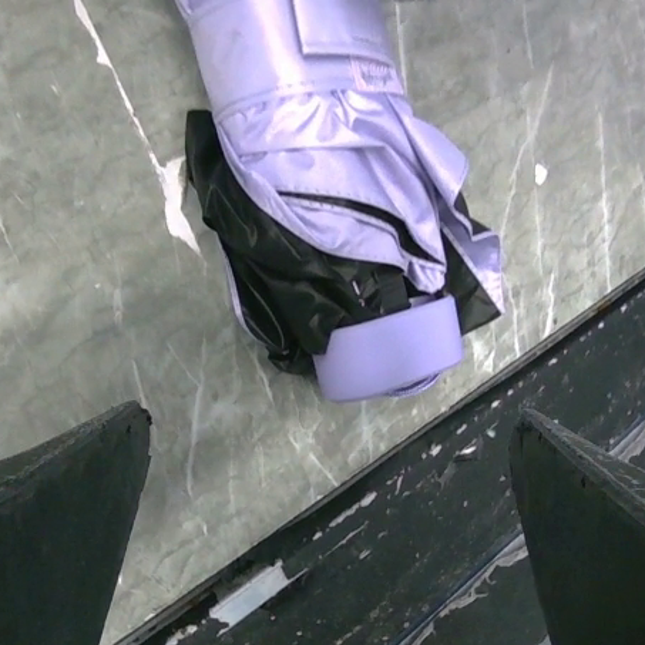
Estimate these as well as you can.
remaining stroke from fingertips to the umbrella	6.2cm
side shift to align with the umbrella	Left 0.3cm
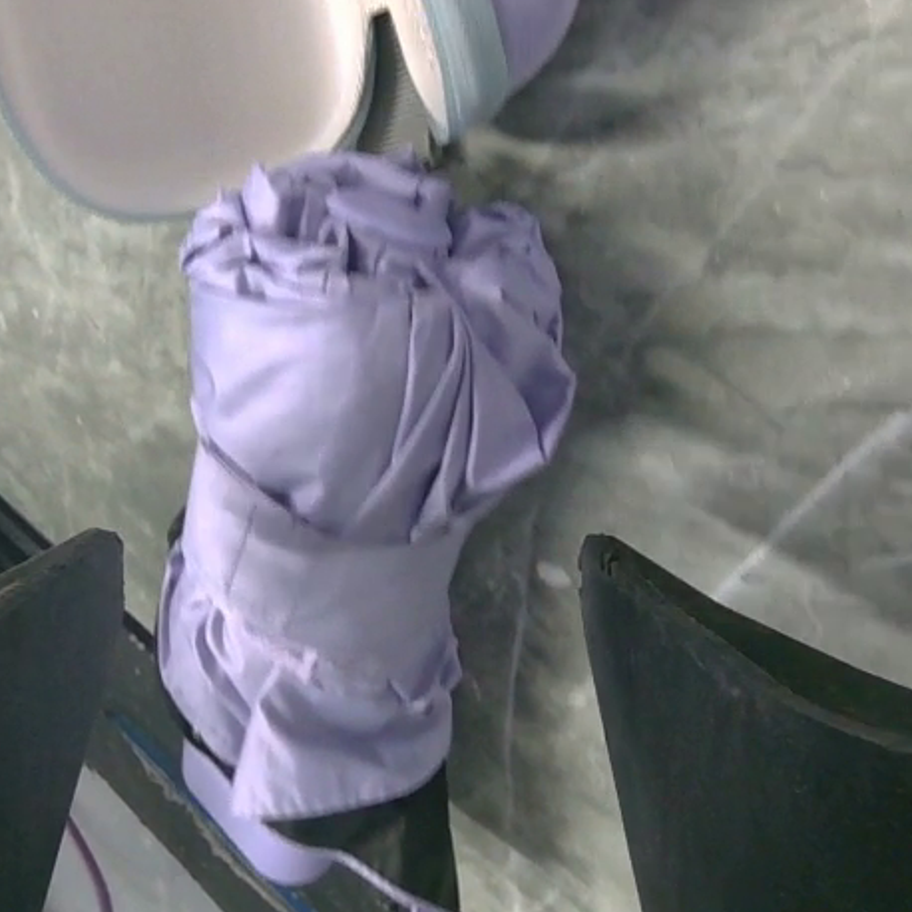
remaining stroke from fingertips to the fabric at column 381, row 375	1.4cm
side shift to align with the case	Left 3.7cm
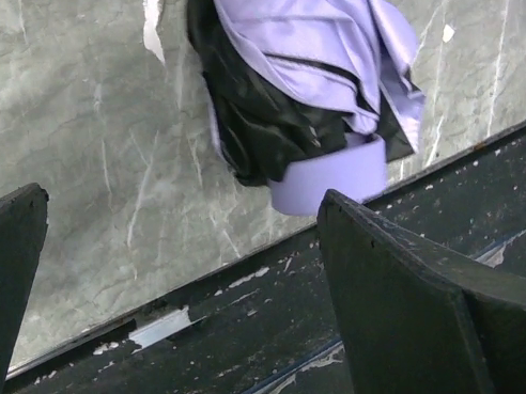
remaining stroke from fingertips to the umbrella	5.3cm
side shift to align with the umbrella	Right 4.3cm
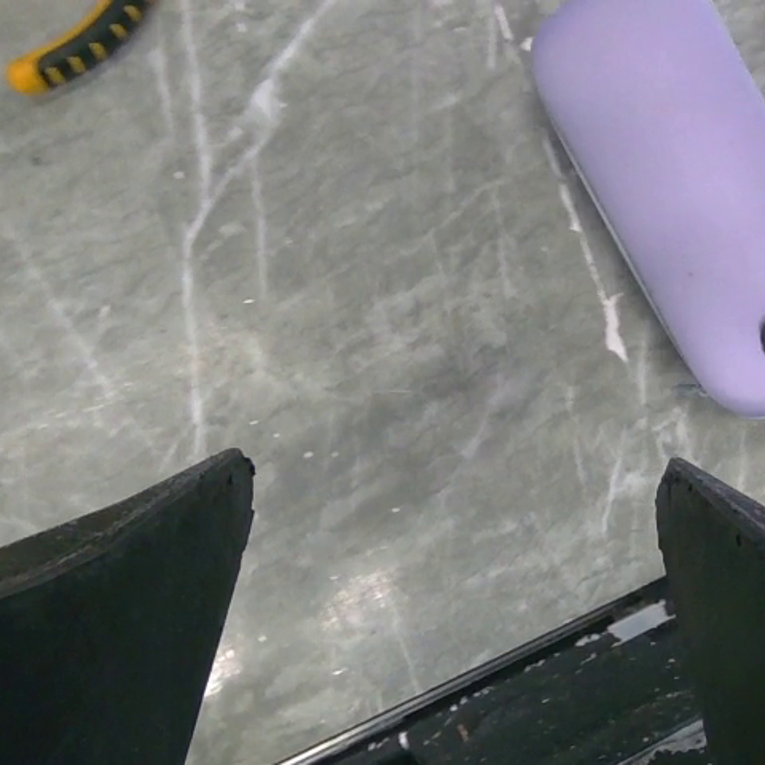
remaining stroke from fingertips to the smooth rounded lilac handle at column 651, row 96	15.7cm
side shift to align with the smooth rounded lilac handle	Right 6.5cm
